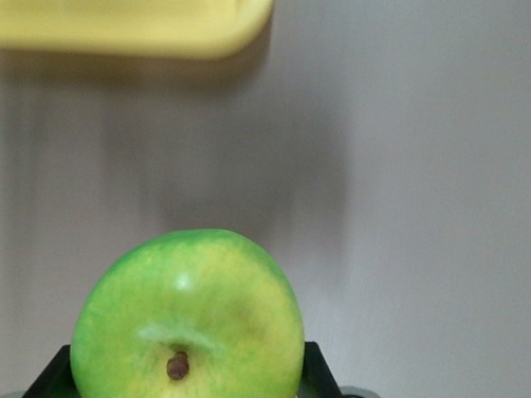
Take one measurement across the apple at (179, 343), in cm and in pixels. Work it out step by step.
Physical size ≈ 7.2 cm
Edge pixels: (71, 343), (303, 343)
Apparent size = 303 - 71 = 232 px
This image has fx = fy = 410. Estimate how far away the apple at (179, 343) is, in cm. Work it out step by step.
Depth = focal length · physical size / apparent size = 410 · 7.2 / 232 = 12.7 cm
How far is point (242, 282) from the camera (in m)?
0.118
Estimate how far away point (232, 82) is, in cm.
25.5
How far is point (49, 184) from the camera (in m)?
0.275
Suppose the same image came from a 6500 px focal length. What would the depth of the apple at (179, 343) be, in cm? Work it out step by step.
Depth = focal length · physical size / apparent size = 6500 · 7.2 / 232 = 201.7 cm
